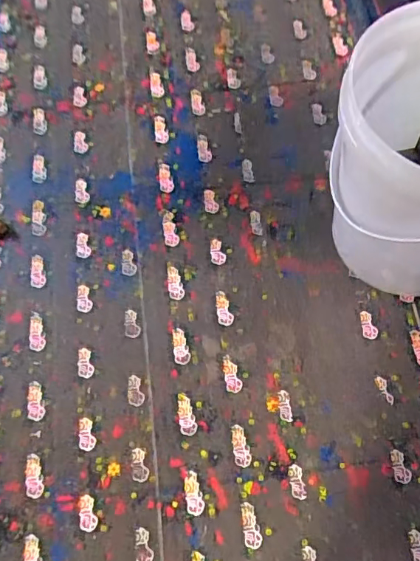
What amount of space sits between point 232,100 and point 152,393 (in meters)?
0.41

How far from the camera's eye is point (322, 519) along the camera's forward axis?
38.4 centimetres

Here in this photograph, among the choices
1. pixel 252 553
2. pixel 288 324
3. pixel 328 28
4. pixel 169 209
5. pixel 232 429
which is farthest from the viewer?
pixel 328 28

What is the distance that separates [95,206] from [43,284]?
0.383 feet

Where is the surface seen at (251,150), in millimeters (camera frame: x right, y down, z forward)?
(57, -155, 628)

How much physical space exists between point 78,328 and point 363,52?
0.38 m

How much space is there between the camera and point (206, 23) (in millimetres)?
756

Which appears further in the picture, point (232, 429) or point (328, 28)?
point (328, 28)

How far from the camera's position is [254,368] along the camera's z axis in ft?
1.55

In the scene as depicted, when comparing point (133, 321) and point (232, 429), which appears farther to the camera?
point (133, 321)

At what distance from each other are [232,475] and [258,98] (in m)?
0.49

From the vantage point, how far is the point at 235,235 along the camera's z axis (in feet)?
1.84

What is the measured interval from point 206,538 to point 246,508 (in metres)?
0.05

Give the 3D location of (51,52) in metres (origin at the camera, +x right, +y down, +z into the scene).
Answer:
(-0.215, -0.306, 0.779)

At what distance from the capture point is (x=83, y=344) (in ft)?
1.70

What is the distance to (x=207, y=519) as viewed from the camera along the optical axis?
40.1cm

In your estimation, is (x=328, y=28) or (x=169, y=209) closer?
(x=169, y=209)

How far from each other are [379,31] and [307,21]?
33.4 cm

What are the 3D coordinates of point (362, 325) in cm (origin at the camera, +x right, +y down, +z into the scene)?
(16.7, 5.0, 48.4)

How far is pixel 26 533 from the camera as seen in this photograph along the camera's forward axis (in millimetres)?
421

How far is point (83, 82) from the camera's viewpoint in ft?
2.41

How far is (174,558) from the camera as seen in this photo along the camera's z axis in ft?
1.27

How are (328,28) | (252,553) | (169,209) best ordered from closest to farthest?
(252,553) → (169,209) → (328,28)
